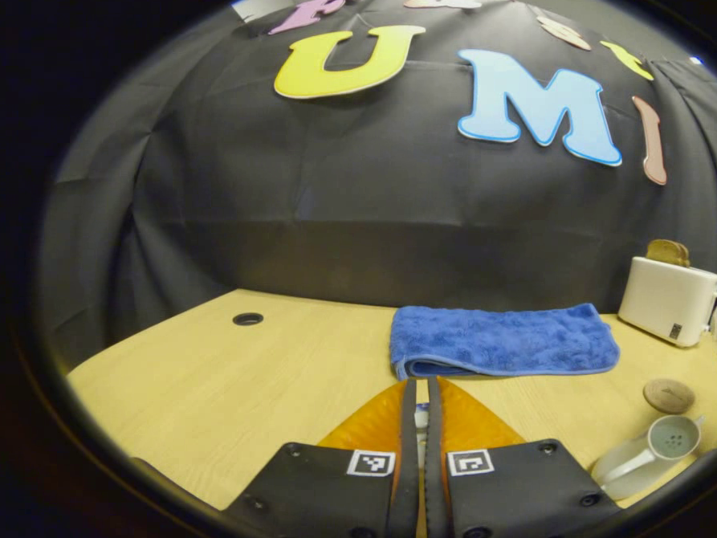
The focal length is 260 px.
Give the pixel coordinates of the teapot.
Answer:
(645, 458)

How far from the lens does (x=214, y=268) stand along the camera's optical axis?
62.5 centimetres

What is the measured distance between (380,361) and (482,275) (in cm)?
29.8

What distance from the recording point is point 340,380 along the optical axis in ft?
0.92

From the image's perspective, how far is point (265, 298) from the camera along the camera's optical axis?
1.910 feet

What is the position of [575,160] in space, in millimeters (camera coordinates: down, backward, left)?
(-271, -358, -435)

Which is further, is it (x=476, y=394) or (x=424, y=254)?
(x=424, y=254)

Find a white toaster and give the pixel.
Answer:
[670,301]

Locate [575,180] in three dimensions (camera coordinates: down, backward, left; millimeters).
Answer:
(-221, -371, -435)

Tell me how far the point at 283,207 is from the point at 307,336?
0.31 m

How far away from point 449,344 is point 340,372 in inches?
5.70

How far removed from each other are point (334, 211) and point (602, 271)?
0.63 m

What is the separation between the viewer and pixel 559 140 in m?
0.36

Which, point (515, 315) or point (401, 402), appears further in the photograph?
point (515, 315)

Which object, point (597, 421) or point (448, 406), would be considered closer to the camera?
point (448, 406)

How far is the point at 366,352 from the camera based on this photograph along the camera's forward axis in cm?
35.2

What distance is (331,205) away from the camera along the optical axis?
516 millimetres

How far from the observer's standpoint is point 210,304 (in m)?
0.51

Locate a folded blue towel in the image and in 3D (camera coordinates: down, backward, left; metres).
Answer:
(505, 340), at (0.118, -0.311, -0.201)

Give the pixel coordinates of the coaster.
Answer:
(668, 395)

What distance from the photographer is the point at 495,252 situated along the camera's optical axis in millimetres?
459
